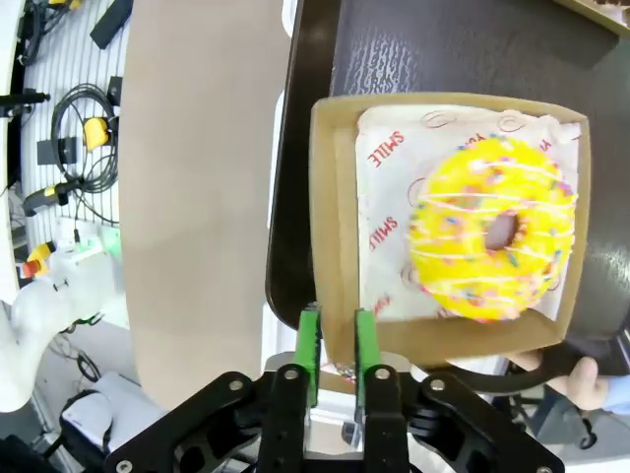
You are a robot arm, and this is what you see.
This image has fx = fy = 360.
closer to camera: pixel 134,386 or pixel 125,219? pixel 125,219
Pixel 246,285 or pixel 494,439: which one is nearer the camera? pixel 494,439
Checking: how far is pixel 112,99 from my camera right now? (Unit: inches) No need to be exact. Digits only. 23
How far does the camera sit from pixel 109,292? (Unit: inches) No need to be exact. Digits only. 26
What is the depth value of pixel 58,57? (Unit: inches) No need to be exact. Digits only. 24
